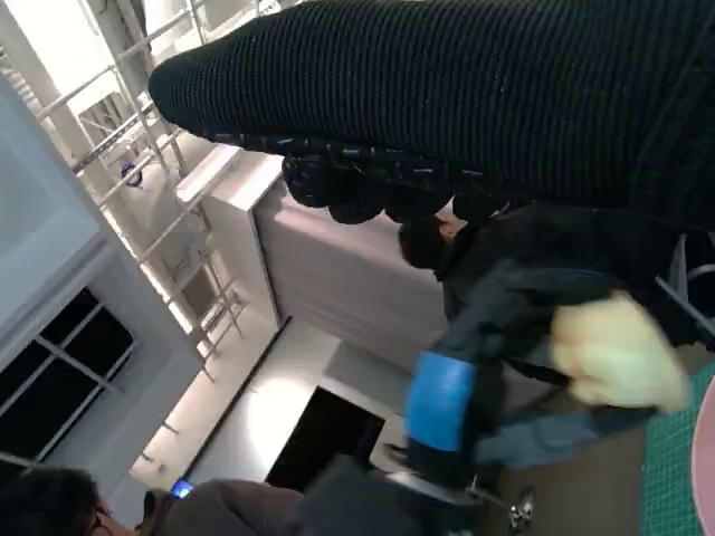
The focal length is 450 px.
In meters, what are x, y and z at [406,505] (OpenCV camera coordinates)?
(0.022, 0.106, 0.199)

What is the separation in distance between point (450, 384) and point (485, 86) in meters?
0.15

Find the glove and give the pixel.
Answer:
(447, 101)

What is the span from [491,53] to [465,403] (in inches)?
6.43

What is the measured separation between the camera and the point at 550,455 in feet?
0.64

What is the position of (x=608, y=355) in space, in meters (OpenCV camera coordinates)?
(0.103, 0.037, 0.184)

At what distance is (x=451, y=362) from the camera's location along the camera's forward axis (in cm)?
19.5

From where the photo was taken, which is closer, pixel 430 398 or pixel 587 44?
pixel 587 44

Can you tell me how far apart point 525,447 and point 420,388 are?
0.171ft

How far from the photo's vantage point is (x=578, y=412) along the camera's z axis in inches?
7.62

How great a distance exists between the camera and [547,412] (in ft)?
0.65

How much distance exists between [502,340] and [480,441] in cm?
4.7

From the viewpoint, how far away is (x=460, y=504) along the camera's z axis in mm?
202

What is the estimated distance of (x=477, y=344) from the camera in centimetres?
19.7

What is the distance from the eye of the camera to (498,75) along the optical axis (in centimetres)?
6.2

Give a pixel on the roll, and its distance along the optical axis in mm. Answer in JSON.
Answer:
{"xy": [620, 352], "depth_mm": 182}

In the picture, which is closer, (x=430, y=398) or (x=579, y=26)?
(x=579, y=26)

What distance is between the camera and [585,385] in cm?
19.0
